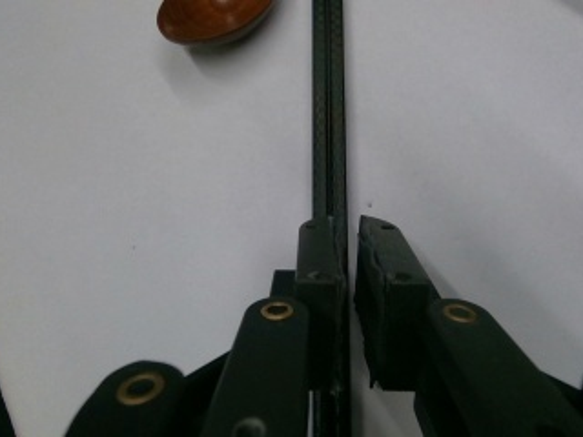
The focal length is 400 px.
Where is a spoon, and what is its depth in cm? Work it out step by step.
Location: (197, 22)
Endpoints: (157, 22), (259, 22)
Span in the image = 259 - 157 = 102 px
Physical span ≈ 3.8 cm
Distance from the camera = focal length · physical span / span in the image = 400 · 3.8 / 102 = 14.9 cm
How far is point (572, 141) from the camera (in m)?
0.127
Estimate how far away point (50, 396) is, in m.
0.111
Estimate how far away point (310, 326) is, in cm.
7.2
